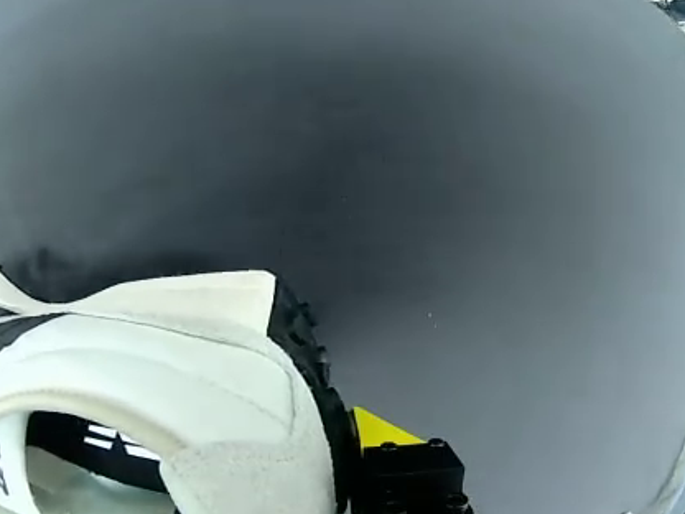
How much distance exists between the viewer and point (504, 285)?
0.649 feet

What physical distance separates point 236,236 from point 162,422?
13.0cm

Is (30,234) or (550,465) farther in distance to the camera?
(550,465)

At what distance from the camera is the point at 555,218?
0.20 meters

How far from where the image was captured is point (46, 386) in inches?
2.29

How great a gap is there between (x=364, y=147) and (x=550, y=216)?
130mm

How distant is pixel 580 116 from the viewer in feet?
0.66

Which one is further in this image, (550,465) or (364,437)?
(550,465)

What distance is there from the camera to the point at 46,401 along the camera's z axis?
5.8 cm

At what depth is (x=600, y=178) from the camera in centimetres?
20.5

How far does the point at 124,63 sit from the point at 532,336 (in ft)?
1.05

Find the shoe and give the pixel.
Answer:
(132, 368)

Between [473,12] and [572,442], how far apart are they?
1.120ft

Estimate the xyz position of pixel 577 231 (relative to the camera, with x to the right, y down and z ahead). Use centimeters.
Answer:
(16.4, -2.0, 20.3)

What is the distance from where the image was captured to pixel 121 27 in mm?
164

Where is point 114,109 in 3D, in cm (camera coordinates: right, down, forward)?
(-13.9, -9.4, 16.8)

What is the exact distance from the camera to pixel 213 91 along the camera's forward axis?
6.87 inches
